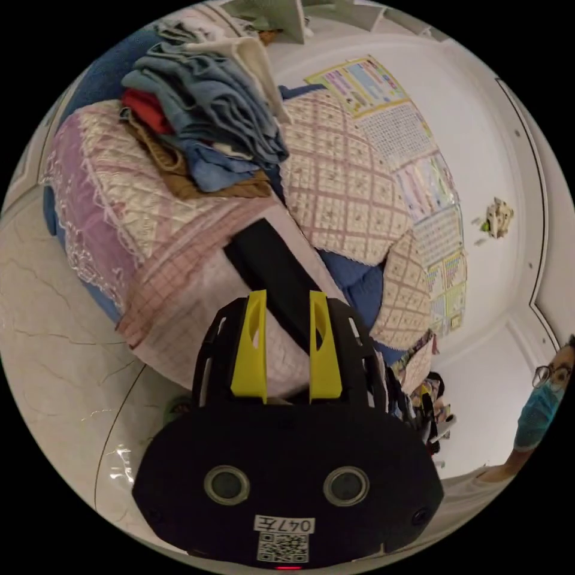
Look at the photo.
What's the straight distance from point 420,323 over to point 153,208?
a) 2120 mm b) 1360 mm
a) 2120 mm
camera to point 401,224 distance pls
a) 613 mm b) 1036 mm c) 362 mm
b) 1036 mm
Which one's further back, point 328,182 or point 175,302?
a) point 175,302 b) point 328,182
b) point 328,182
